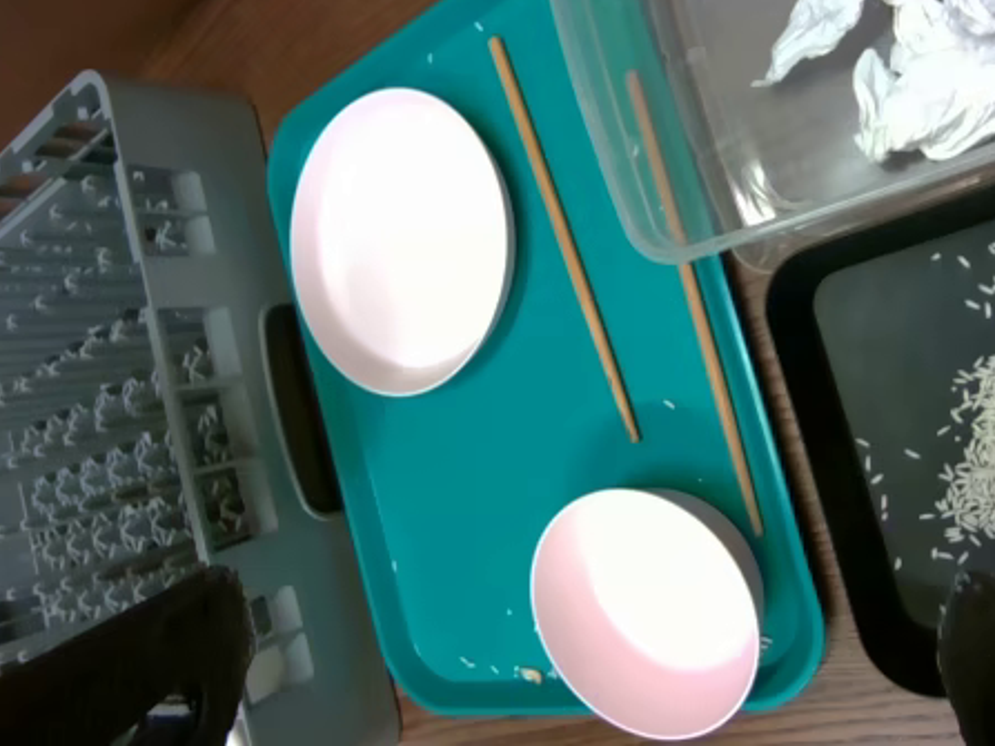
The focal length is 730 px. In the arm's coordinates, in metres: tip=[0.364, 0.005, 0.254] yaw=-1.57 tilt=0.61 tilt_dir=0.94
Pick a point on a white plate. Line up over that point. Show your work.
White plate: at (404, 232)
Where the gripper would land: (885, 379)
Gap right in the image ~ -0.288 m
Gap up in the image ~ 0.073 m
Image right, in the arm's axes = (cos(yaw), sin(yaw)) = (cos(-1.57), sin(-1.57)) = (0.001, -1.000)
Image up, in the arm's axes = (-sin(yaw), cos(yaw)) = (1.000, 0.001)
Move = gap right * image right + gap up * image up = -0.288 * (0.001, -1.000) + 0.073 * (1.000, 0.001) = (0.073, 0.288) m
Target = tip + move = (0.364, 0.005) + (0.073, 0.288) = (0.437, 0.293) m
Distance to move = sqrt(0.073**2 + 0.288**2) = 0.297 m
Lined up before moving (within 0.02 m)? 0.297 >= 0.02, so no
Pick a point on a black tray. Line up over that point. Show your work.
Black tray: at (878, 332)
Where the gripper would land: (885, 379)
Gap right in the image ~ -0.004 m
Gap up in the image ~ 0.021 m
Image right, in the arm's axes = (cos(yaw), sin(yaw)) = (cos(-1.57), sin(-1.57)) = (0.001, -1.000)
Image up, in the arm's axes = (-sin(yaw), cos(yaw)) = (1.000, 0.001)
Move = gap right * image right + gap up * image up = -0.004 * (0.001, -1.000) + 0.021 * (1.000, 0.001) = (0.021, 0.004) m
Target = tip + move = (0.364, 0.005) + (0.021, 0.004) = (0.385, 0.009) m
Distance to move = sqrt(0.021**2 + 0.004**2) = 0.021 m
Lined up before moving (within 0.02 m)? 0.021 >= 0.02, so no
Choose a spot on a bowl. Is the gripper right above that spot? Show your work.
Bowl: at (646, 582)
Where the gripper would land: (885, 379)
Gap right in the image ~ -0.112 m
Gap up in the image ~ -0.113 m
Image right, in the arm's axes = (cos(yaw), sin(yaw)) = (cos(-1.57), sin(-1.57)) = (0.001, -1.000)
Image up, in the arm's axes = (-sin(yaw), cos(yaw)) = (1.000, 0.001)
Move = gap right * image right + gap up * image up = -0.112 * (0.001, -1.000) + (-0.113) * (1.000, 0.001) = (-0.113, 0.112) m
Target = tip + move = (0.364, 0.005) + (-0.113, 0.112) = (0.251, 0.117) m
Distance to move = sqrt((-0.113)**2 + 0.112**2) = 0.159 m
Lined up (within 0.02 m)? 0.159 >= 0.02, so no
